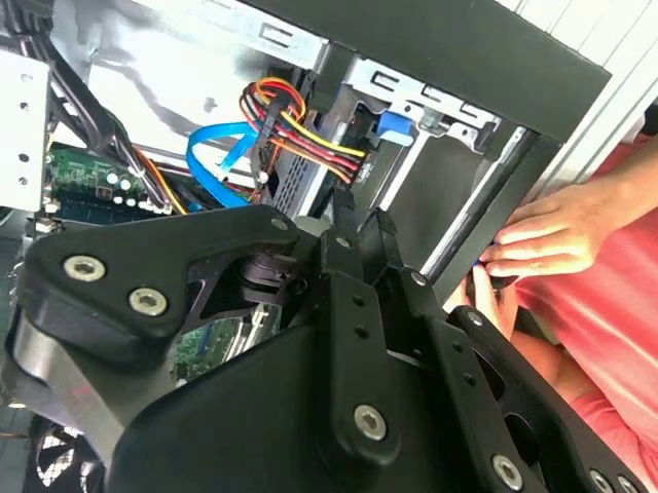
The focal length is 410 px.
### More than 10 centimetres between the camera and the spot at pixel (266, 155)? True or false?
True

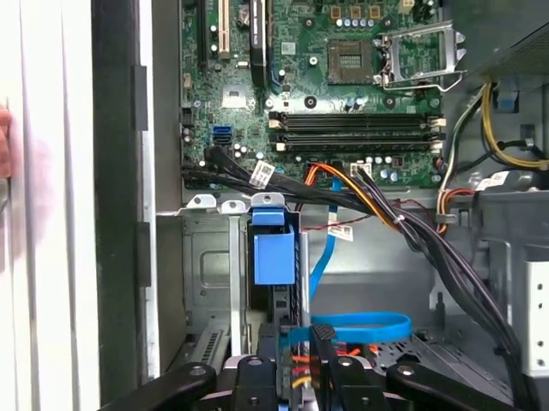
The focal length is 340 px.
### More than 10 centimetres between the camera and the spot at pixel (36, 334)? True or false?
True

